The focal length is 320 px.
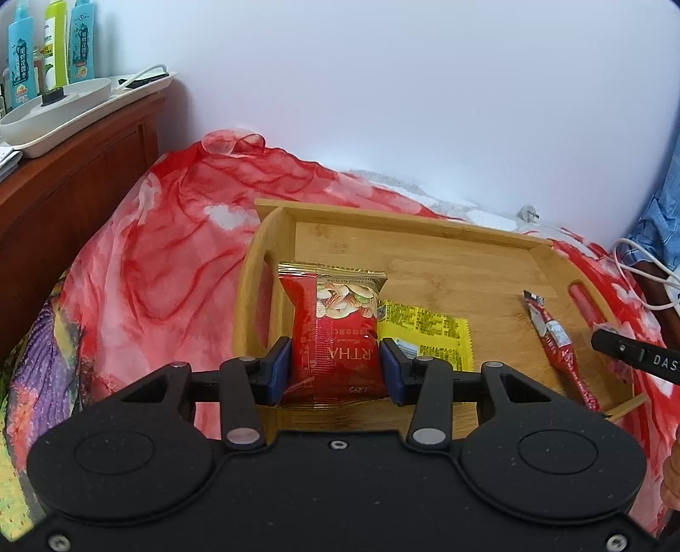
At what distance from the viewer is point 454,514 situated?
0.04 meters

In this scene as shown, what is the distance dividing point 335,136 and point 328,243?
262 millimetres

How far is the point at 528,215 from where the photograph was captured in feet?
1.64

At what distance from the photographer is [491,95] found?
0.40m

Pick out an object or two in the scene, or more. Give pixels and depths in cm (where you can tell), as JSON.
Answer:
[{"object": "red nut packet", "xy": [336, 323], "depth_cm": 14.2}, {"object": "wooden headboard shelf", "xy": [77, 170], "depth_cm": 24.2}, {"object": "bamboo tray", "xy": [425, 238], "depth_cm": 32.8}, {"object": "yellow packet", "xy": [429, 331], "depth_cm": 21.0}, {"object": "white tray", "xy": [64, 111]}, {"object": "thin red stick packet", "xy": [557, 340], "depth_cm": 22.2}]

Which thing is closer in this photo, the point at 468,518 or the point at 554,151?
the point at 468,518

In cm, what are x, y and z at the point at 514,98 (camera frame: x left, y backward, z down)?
(-27.9, -39.1, -26.9)

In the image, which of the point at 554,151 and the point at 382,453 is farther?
the point at 554,151

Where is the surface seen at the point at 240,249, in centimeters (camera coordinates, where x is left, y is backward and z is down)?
(8.6, -27.1, -1.6)

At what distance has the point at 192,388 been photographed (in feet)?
0.29

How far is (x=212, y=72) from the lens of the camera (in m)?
0.41

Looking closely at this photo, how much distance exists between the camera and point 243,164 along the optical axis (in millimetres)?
424

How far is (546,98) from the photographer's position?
1.238 feet

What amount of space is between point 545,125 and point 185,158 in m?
0.58

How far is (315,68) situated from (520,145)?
353 mm

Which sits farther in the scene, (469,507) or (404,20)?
(404,20)

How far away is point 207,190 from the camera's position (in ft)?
1.19

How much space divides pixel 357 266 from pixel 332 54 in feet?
1.08
